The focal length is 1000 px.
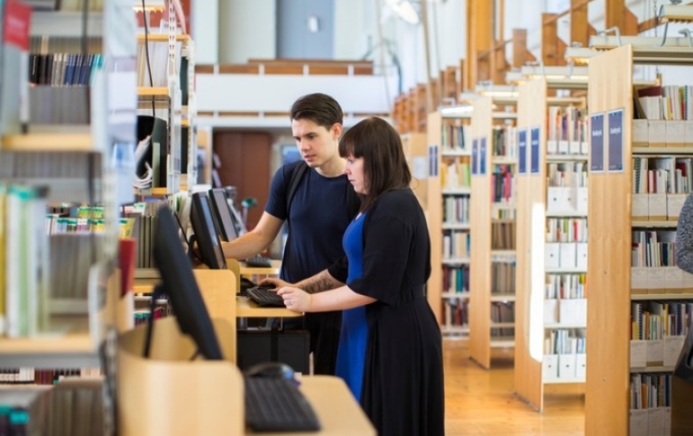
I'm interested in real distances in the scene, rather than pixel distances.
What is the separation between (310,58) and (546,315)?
16.4 metres

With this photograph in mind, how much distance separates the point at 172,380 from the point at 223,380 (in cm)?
10

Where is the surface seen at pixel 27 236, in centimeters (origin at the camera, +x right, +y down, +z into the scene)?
(-65, 4, 205)

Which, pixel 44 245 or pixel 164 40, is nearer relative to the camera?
pixel 44 245

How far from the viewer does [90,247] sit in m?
2.28

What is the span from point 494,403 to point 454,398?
0.30m

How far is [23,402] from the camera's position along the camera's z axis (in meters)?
2.12

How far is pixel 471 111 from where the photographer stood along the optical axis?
9.02m

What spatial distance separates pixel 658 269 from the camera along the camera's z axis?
16.4 feet

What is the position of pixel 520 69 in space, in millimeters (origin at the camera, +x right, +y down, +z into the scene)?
(1303, -1110, 7520)

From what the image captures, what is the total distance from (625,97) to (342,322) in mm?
2030

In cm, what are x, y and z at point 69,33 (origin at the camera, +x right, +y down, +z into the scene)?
(-61, -41, 222)

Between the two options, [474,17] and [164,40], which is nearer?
[164,40]

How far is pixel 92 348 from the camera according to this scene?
202 cm

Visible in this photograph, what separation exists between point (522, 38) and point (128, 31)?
7.10m

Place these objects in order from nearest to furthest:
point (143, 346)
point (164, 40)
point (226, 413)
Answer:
1. point (226, 413)
2. point (143, 346)
3. point (164, 40)

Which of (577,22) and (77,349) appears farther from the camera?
(577,22)

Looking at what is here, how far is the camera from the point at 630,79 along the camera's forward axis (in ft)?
15.7

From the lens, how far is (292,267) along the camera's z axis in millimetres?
4152

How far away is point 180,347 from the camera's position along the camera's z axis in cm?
261

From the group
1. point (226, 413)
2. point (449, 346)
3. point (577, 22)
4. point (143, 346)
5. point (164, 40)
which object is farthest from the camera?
point (449, 346)

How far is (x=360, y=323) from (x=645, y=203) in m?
2.18

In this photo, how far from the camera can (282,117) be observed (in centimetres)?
1750
